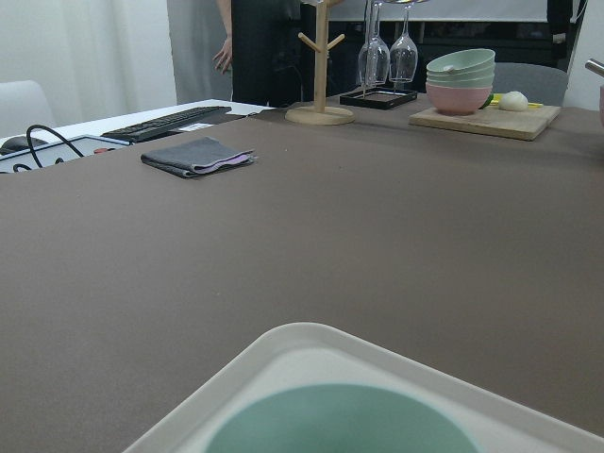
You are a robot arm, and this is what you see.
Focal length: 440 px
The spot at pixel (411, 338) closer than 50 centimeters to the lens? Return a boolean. True
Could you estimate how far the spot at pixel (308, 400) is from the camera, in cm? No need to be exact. Maybe 23 centimeters.
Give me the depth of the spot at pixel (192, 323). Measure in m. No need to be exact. Depth: 0.30 meters.
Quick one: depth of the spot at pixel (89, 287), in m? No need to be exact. Looks like 0.34 meters.
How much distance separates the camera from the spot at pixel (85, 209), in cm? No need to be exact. 48 centimeters, roughly.
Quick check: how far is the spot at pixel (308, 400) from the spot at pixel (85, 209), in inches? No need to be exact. About 14 inches, straight-line.
